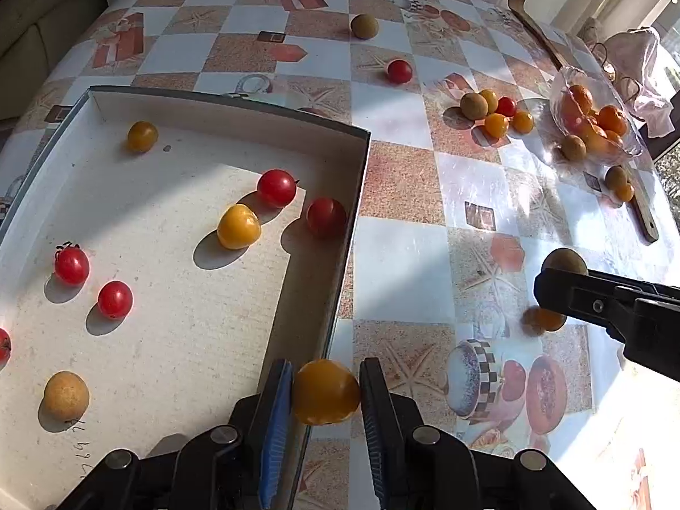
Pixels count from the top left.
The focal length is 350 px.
The yellow tomato at pixel (523, 121) is where the white tray at pixel (197, 342) has to end up. Which way does it move, left or right?
Options: right | left
right
To put the yellow fruit at pixel (238, 226) where the yellow tomato at pixel (523, 121) is, should it go right or left in the photo?
Options: left | right
right
If the yellow fruit at pixel (238, 226) is the reference, is the yellow tomato at pixel (523, 121) farther from the camera or closer?
Options: closer | farther
farther
Which vertical direction in the image is the white tray at pixel (197, 342) from the red cherry tomato at pixel (276, 185)? Answer up or down.
Options: down | up
down
To get the yellow fruit at pixel (238, 226) to the yellow tomato at pixel (523, 121), which way does it have to go in the frame: down or up?
Options: up | down
up
Hey, quick question: would the yellow fruit at pixel (238, 226) be too wide for the gripper if the fingers open to 61 millimetres?
Options: No | Yes
No
